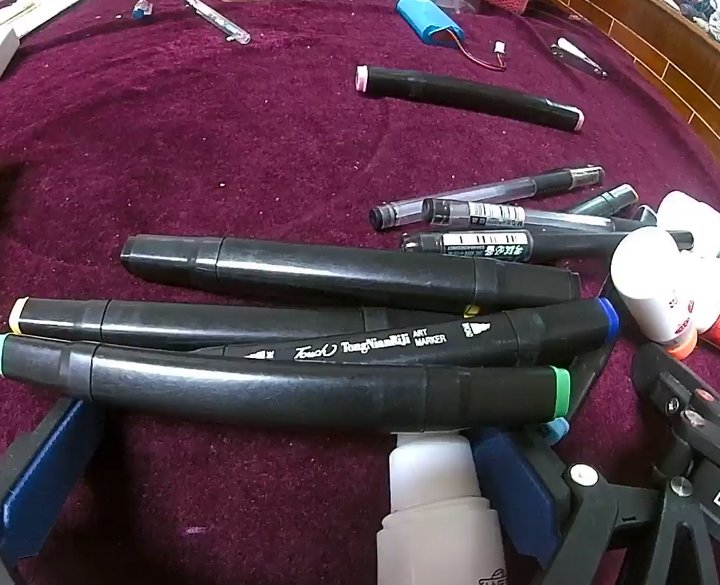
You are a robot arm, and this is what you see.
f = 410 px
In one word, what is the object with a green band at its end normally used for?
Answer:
Drawing
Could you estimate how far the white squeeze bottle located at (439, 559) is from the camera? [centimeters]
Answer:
approx. 7.2 centimeters
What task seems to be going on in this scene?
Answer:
The gripper seems to be picking up or sorting items on the table, such as the markers.
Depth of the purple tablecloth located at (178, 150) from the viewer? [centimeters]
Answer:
approx. 16.2 centimeters
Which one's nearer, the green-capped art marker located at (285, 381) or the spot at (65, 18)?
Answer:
the green-capped art marker located at (285, 381)
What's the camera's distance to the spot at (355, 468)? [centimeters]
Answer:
approx. 10.5 centimeters
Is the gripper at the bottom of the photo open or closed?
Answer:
It is open.
